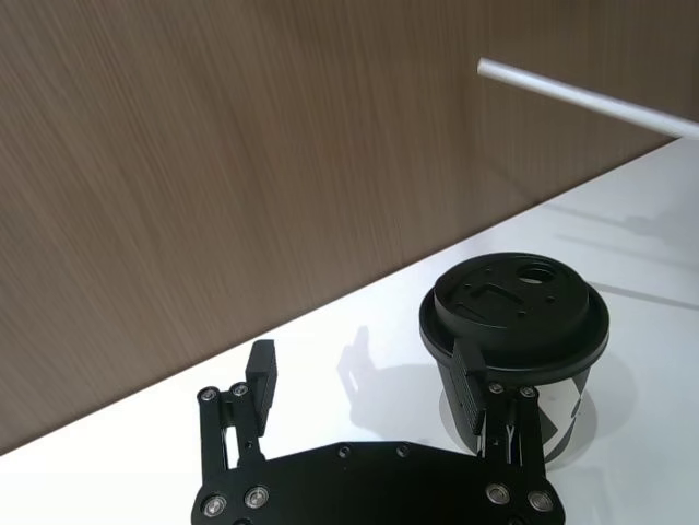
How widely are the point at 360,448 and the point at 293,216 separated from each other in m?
0.280

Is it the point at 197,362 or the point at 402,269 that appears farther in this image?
the point at 402,269

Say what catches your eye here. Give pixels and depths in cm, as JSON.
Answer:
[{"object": "cup", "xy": [512, 317], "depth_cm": 18.8}]

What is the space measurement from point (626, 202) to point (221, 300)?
1.452 ft

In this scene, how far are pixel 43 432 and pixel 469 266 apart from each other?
378 millimetres

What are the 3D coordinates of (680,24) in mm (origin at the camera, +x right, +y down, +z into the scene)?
(353, -259, 457)

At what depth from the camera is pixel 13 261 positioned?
29.3cm

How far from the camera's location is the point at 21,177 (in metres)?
0.273

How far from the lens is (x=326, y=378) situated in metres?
0.357

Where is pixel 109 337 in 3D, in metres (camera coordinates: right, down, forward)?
(-0.195, 0.057, 0.348)

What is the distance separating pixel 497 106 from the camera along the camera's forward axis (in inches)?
15.79

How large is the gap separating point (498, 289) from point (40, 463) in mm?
385

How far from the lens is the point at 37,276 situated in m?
0.303

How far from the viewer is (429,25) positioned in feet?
1.122

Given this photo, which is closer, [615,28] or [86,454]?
[86,454]

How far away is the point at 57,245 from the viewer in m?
0.300

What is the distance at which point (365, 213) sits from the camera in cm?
39.6

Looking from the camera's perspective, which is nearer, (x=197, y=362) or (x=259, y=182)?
(x=259, y=182)
